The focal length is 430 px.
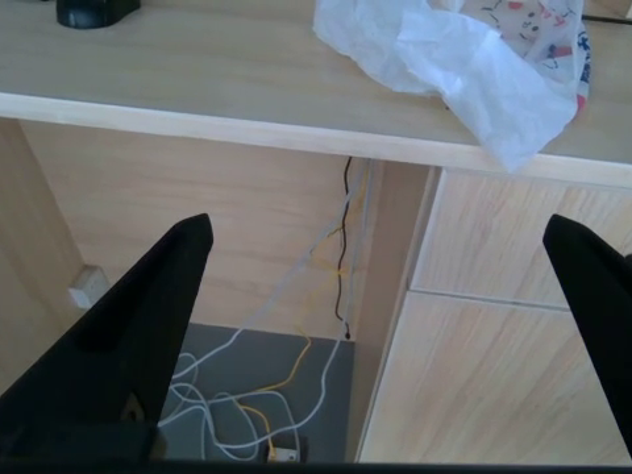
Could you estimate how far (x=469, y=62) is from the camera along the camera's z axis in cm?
23.9

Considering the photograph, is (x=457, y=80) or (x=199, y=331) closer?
(x=457, y=80)

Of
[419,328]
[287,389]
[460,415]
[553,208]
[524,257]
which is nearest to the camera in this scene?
[553,208]

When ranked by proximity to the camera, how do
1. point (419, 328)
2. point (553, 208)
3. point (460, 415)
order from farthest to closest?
point (460, 415) > point (419, 328) > point (553, 208)

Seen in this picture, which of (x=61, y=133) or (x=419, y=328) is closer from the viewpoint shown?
(x=419, y=328)

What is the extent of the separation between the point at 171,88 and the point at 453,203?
0.725 ft

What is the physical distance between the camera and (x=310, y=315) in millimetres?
1157

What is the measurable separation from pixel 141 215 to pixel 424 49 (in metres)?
0.89

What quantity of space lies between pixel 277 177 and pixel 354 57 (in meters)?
0.54

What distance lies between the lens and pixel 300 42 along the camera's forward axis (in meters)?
0.41

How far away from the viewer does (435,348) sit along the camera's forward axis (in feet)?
1.43

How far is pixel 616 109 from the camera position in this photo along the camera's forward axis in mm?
333

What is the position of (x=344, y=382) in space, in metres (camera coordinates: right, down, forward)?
(0.077, 0.381, 1.124)

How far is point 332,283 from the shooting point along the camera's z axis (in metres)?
1.06

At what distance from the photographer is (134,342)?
0.09 m

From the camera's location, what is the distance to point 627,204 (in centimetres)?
29.4

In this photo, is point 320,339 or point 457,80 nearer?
point 457,80

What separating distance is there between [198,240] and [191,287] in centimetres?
1.3

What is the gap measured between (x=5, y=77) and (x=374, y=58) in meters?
0.26

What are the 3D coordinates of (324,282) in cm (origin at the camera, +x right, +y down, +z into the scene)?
(2.4, 11.3, 106.3)

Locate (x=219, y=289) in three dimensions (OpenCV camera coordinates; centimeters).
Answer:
(-24.4, 13.6, 114.0)

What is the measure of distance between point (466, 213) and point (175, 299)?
0.26 m

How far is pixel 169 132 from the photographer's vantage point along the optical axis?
304 millimetres
